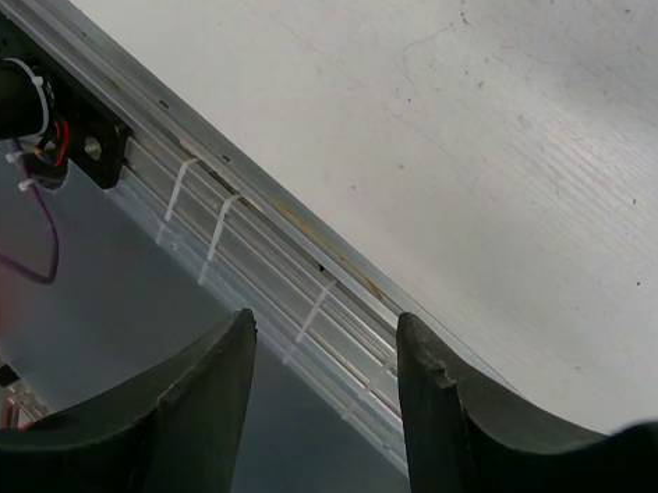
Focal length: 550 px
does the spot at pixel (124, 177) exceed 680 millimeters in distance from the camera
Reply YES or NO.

NO.

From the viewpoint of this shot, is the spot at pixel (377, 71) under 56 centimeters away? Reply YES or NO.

YES.

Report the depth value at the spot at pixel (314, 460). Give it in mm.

That's 474 millimeters.

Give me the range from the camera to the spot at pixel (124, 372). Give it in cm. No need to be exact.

That's 60 centimeters.

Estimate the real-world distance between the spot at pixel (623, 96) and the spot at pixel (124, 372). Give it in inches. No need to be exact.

The distance is about 22 inches.

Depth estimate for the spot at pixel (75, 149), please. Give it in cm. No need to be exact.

I'd say 49 centimeters.

